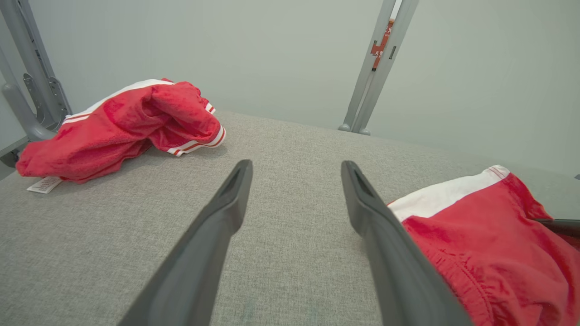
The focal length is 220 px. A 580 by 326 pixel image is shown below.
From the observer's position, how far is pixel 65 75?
68.7 centimetres

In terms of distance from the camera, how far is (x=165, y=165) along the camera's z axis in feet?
0.89

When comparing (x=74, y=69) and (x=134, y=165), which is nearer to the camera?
(x=134, y=165)

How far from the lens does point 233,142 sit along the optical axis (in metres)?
0.33

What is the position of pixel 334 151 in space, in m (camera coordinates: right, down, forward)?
(0.072, -0.008, 0.356)

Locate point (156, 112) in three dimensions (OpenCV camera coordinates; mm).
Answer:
(-150, -49, 248)

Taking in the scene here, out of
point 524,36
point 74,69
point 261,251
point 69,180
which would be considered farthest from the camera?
point 74,69

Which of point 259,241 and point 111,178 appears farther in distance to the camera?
point 111,178

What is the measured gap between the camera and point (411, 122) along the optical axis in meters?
0.72

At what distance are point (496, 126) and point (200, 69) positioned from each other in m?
0.97

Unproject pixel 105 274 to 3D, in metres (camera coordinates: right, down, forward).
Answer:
(-0.146, 0.095, 0.170)

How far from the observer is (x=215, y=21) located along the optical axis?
58.8 cm

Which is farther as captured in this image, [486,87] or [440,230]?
[486,87]

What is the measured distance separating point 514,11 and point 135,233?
35.16 inches

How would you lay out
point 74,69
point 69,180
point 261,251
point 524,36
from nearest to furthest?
point 261,251 → point 69,180 → point 524,36 → point 74,69

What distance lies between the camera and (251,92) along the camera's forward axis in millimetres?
697

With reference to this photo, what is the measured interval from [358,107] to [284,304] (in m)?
0.65

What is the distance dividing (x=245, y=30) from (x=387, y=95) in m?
0.45

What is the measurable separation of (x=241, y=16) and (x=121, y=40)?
14.16 inches

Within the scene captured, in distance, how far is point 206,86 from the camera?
693 mm

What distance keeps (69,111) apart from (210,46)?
1.903 ft

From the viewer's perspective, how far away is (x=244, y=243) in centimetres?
20.6

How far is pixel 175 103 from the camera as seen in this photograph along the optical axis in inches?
9.58
